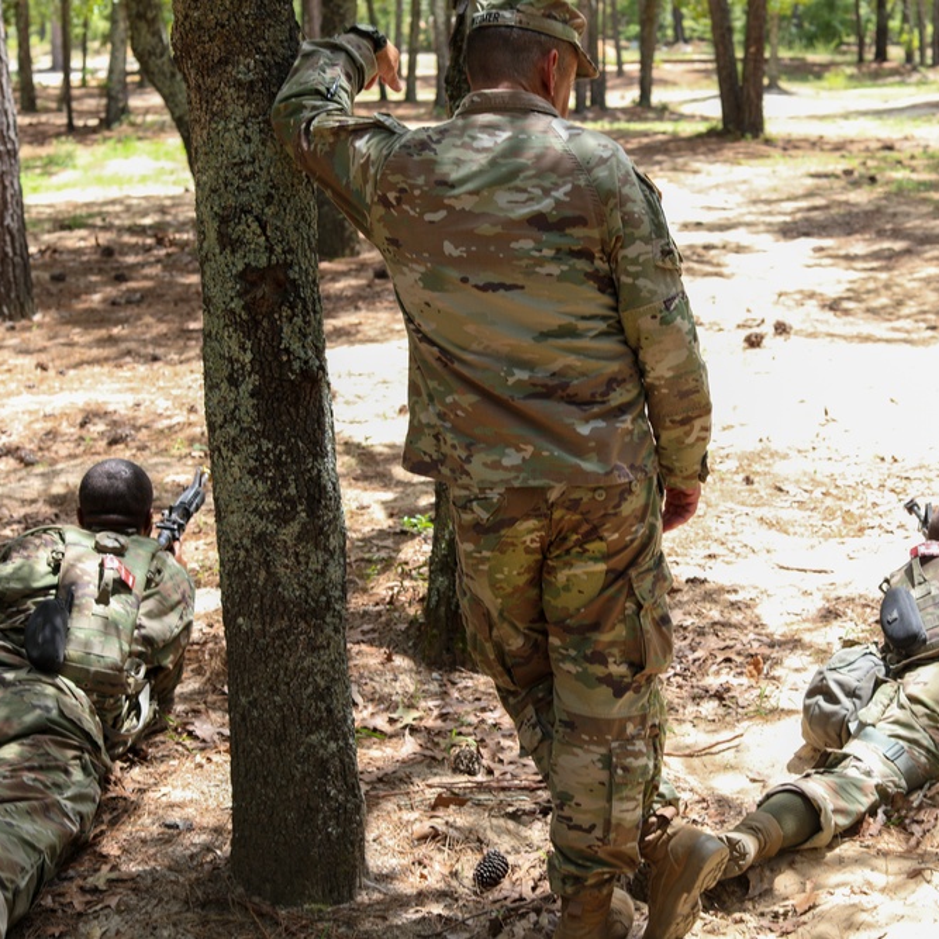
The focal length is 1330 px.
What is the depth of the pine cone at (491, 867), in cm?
375.6
